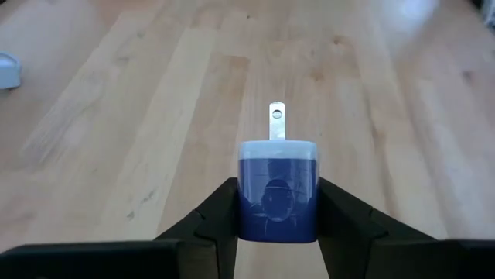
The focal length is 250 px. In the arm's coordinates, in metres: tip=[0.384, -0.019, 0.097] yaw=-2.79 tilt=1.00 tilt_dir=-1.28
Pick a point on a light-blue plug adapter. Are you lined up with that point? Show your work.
Light-blue plug adapter: pixel (276, 190)
Where the gripper would land if lowered straight down: (272, 186)
Gap right in the image ≈ -0.003 m
Gap up in the image ≈ -0.013 m
Image right, in the arm's axes = (cos(yaw), sin(yaw)) = (cos(-2.79), sin(-2.79)) = (-0.939, -0.344)
Image up, in the arm's axes = (-sin(yaw), cos(yaw)) = (0.344, -0.939)
Move = gap right × image right + gap up × image up = -0.003 × (-0.939, -0.344) + (-0.013) × (0.344, -0.939) = (-0.002, 0.013) m
Goal = tip + move = (0.384, -0.019) + (-0.002, 0.013) = (0.382, -0.006) m
Distance to move = √((-0.002)² + 0.013²) = 0.013 m
Lined up (within 0.02 m)? 0.013 < 0.02, so yes
